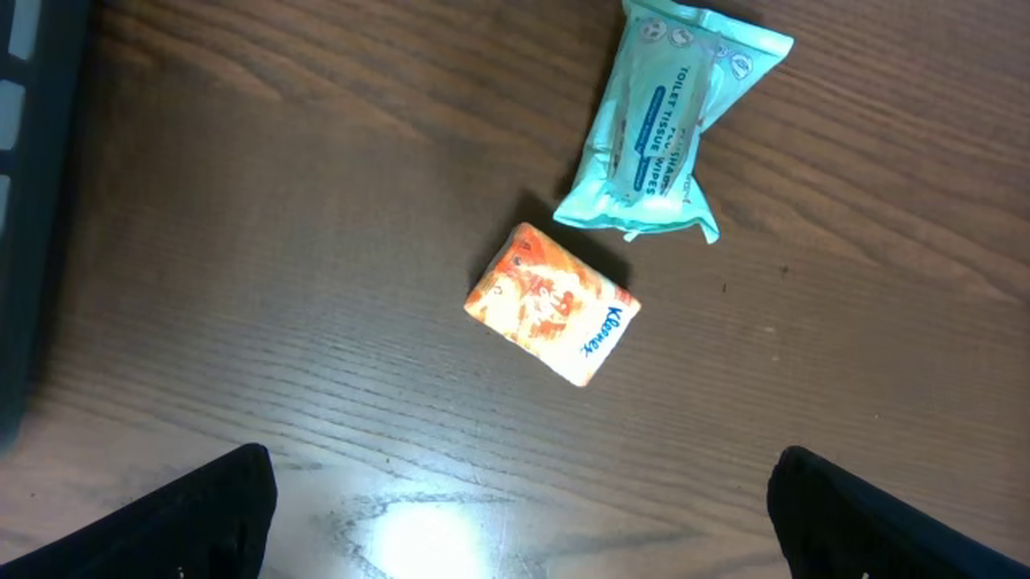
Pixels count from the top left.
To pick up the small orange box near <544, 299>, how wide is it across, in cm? 5.1
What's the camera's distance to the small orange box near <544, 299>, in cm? 25.6
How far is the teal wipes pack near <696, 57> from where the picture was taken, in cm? 24.2
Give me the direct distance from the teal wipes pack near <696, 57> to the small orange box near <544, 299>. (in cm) 13.4
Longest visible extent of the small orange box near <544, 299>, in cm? 7.3
